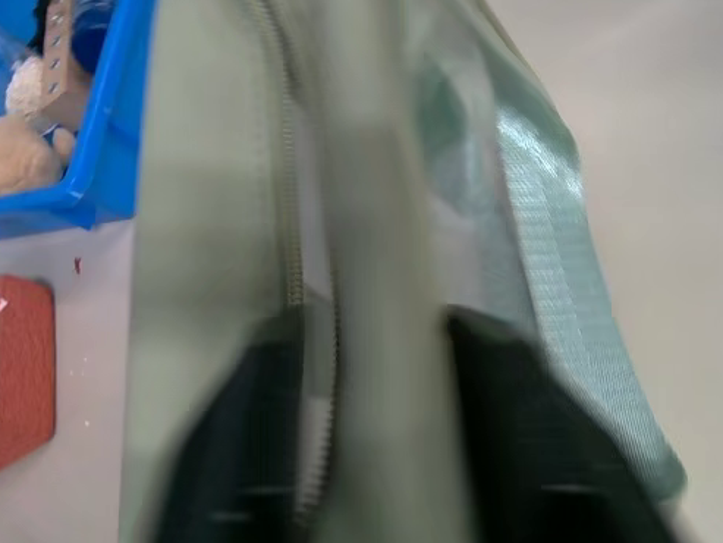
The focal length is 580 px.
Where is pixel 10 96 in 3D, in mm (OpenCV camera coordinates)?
(-292, -147, 468)

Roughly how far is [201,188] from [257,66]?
28 millimetres

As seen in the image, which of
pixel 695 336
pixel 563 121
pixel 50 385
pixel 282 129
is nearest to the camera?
pixel 282 129

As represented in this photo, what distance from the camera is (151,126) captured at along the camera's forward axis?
0.405ft

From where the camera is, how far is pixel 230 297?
10.8 cm

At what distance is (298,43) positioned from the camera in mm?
111

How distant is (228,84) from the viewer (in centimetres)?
12.2

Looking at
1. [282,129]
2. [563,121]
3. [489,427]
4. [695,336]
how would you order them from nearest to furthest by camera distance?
[489,427]
[282,129]
[695,336]
[563,121]

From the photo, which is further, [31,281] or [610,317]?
[31,281]

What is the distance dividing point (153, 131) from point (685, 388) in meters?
0.188

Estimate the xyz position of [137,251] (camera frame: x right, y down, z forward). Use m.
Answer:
(-0.046, -0.004, 0.117)

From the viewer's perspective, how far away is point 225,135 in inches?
4.71

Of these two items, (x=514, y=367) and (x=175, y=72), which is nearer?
(x=514, y=367)

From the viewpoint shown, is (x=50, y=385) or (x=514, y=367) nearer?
(x=514, y=367)

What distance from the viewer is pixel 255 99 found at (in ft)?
0.391

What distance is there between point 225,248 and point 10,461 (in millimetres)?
348

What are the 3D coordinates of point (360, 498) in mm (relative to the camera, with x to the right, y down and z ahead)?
(0, 30, 76)

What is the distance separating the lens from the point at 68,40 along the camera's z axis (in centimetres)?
45.5

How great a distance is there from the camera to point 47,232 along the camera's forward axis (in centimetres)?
44.1

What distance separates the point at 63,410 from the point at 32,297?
0.278 ft

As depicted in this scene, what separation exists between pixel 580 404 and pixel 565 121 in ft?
0.688

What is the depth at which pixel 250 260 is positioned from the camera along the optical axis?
4.35 inches

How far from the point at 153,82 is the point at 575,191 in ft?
0.553
